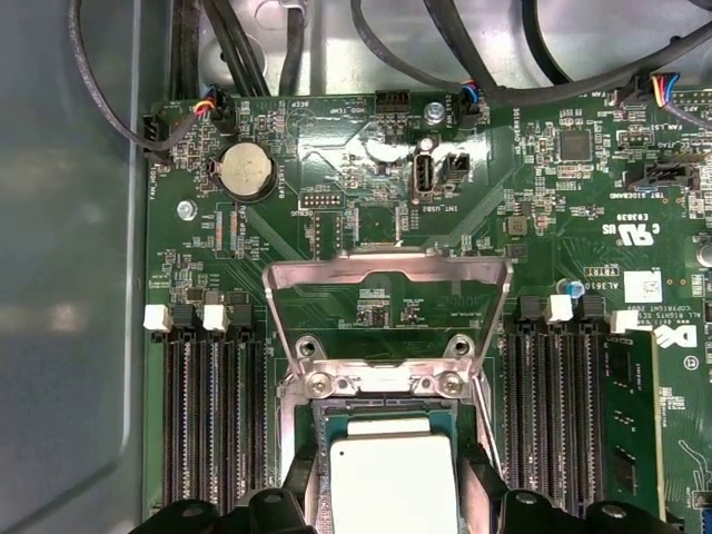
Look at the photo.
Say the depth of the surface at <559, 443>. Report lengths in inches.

Approximately 6.1 inches

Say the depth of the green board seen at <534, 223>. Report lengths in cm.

Approximately 16.2 centimeters

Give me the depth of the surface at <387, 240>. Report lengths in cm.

Approximately 16.4 centimeters

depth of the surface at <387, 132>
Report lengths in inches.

Approximately 6.5 inches

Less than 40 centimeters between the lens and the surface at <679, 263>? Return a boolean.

True

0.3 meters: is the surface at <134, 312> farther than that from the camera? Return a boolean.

False

